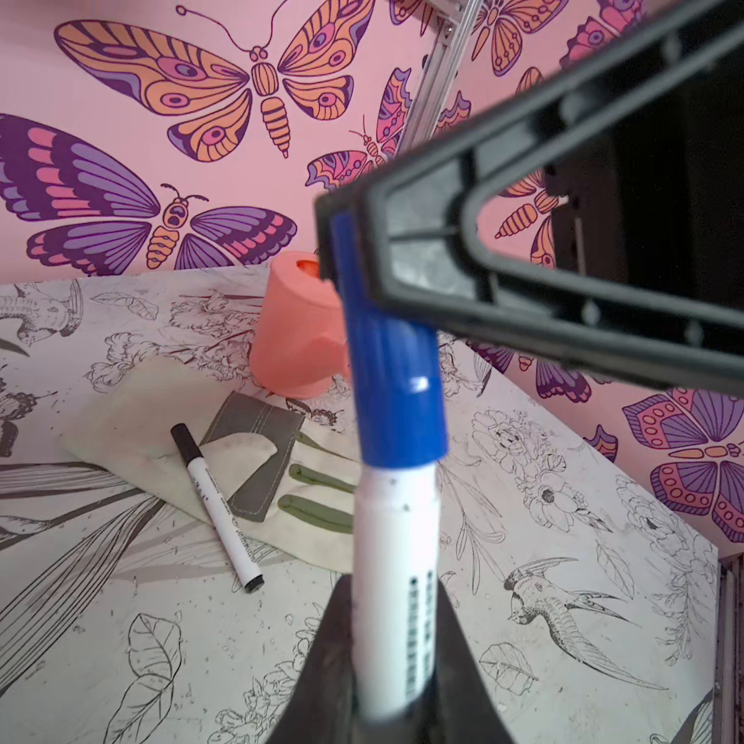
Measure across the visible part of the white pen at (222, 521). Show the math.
Real span ≈ 13.6 cm
Endpoints: (175, 426), (256, 588)
Apparent span = √((256 − 175)² + (588 − 426)²) = 181 px
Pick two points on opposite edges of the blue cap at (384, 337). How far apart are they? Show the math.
Real span ≈ 1.2 cm
Endpoints: (348, 343), (434, 330)
Apparent span = √((434 − 348)² + (343 − 330)²) = 87 px
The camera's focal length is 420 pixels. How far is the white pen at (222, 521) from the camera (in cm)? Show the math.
Depth = focal length × real span ÷ apparent span = 420 × 13.6 ÷ 181 = 31.6 cm
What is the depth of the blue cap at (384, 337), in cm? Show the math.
Depth = focal length × real span ÷ apparent span = 420 × 1.2 ÷ 87 = 5.8 cm
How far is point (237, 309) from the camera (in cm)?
54.0
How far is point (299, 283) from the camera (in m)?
0.40
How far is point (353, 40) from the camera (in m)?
0.56
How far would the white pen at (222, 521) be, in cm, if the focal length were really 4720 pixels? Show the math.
Depth = focal length × real span ÷ apparent span = 4720 × 13.6 ÷ 181 = 354.7 cm
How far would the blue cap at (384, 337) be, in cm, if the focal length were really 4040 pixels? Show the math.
Depth = focal length × real span ÷ apparent span = 4040 × 1.2 ÷ 87 = 55.7 cm
